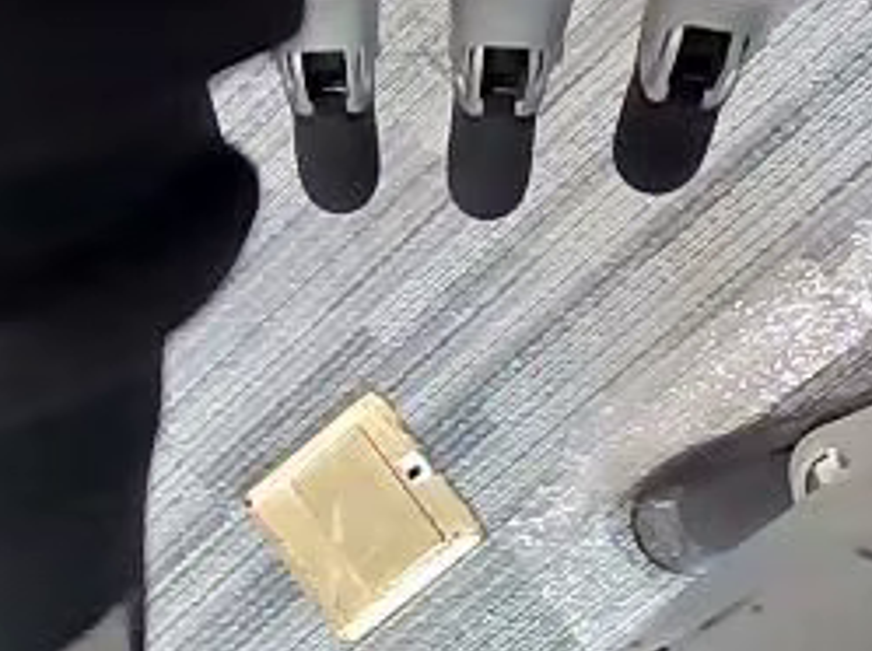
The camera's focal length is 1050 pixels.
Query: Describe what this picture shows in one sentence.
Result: A robotic hand with dark-tipped grey fingers hovers above a striped grey surface that has a gold-coloured square plate on it, with a large black shape along the left side.
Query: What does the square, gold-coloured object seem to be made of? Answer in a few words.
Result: Shiny metal, possibly brass
Query: How wide does the brass floor plate at <362, 512> measure in millimeters?
Result: 105 millimeters
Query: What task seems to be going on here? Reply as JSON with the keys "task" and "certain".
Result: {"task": "possibly moving the robotic hand over the floor near a gold-coloured square plate", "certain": false}
Query: please estimate depth for the brass floor plate at <362, 512>
Measure in millimeters.
Result: 620 millimeters
